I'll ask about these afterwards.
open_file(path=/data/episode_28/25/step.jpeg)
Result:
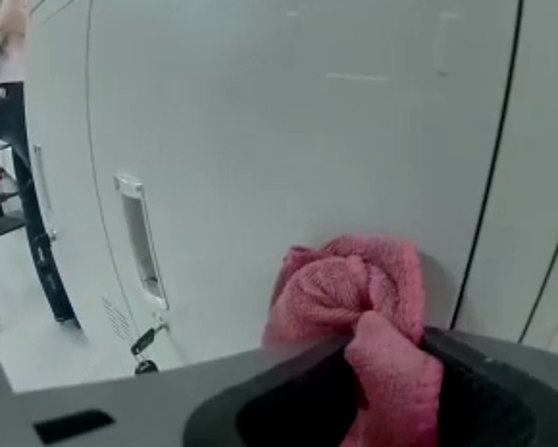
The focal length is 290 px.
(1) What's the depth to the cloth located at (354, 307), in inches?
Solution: 4.2
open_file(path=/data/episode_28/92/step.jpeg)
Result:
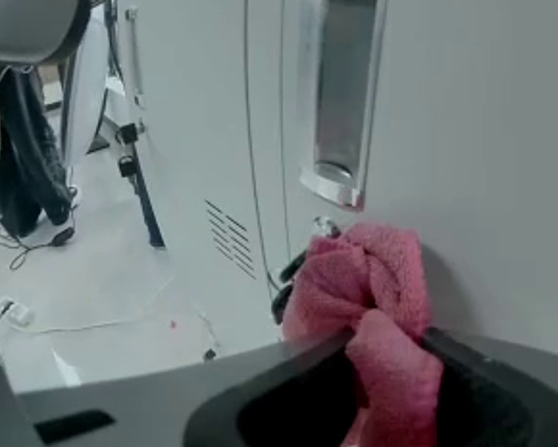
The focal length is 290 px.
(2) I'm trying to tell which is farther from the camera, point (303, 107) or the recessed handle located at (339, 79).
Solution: point (303, 107)
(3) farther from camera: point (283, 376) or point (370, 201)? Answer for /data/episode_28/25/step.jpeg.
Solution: point (370, 201)
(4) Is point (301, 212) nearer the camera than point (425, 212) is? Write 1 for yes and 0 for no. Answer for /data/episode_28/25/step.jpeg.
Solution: 0
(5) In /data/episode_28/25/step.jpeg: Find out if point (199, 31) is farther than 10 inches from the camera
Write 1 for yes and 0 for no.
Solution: 0
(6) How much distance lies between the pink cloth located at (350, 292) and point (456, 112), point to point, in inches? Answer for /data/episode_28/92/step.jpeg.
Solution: 3.1
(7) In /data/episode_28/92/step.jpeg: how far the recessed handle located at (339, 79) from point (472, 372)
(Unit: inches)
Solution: 4.6
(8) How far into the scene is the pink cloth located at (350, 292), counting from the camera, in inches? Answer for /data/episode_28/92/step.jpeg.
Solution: 4.5
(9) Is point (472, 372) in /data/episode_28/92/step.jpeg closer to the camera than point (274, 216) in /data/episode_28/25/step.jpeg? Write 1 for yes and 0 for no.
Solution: 1
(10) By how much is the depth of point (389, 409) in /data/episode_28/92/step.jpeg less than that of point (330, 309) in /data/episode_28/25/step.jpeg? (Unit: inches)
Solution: 0.9
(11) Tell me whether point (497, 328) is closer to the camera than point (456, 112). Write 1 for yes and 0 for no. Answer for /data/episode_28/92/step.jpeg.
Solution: 0
